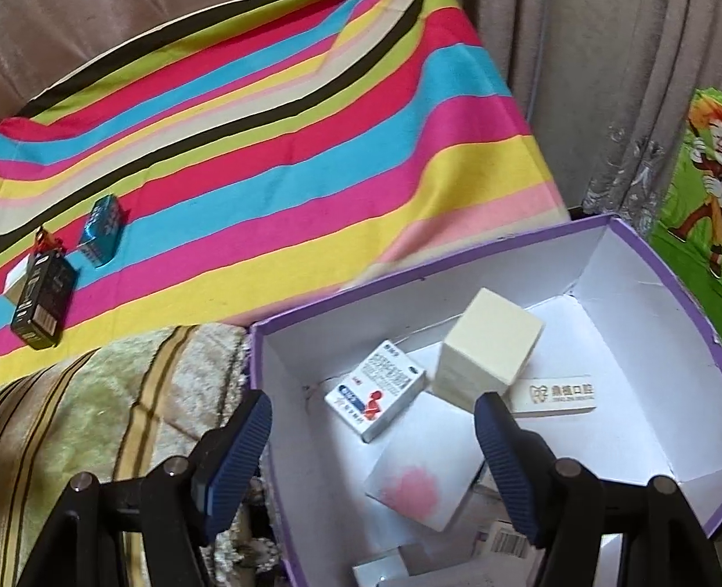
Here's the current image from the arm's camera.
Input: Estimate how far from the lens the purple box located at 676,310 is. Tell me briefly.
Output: Roughly 19.8cm.
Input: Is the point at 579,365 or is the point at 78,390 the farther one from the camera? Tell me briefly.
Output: the point at 579,365
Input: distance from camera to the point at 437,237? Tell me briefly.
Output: It's roughly 22.7cm from the lens.
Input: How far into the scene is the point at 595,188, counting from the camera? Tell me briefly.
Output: Somewhere near 87.5cm.
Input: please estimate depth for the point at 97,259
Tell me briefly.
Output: Its depth is about 26.6cm.
